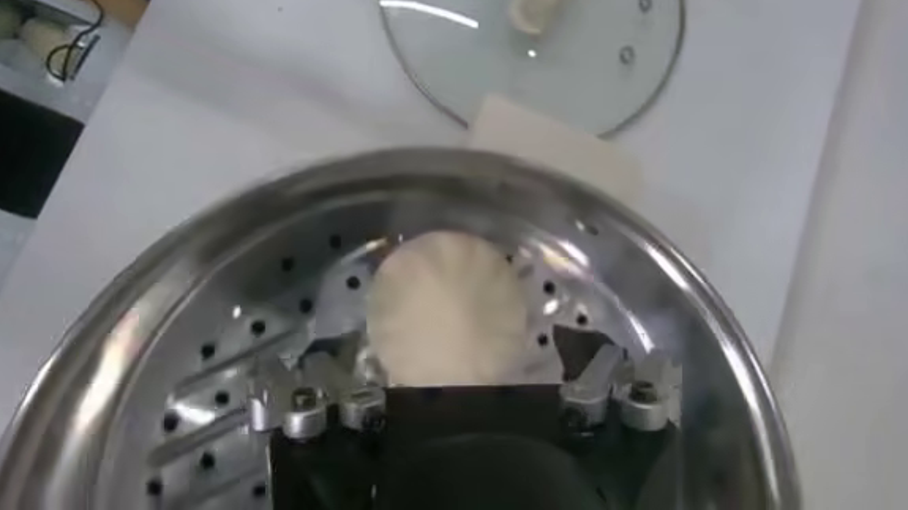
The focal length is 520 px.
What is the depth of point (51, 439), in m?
0.179
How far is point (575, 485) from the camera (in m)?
0.121
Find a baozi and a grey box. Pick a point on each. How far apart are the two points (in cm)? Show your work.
Baozi: pixel (441, 300), depth ≈ 22.7 cm
Grey box: pixel (8, 81), depth ≈ 79.6 cm
Gap across the image ≈ 72.3 cm
Depth gap = 79.6 − 22.7 = 56.9 cm
Distance = √(gap across the image² + depth gap²) = √(72.3² + 56.9²) = 92.0 cm
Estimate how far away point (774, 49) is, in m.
0.494
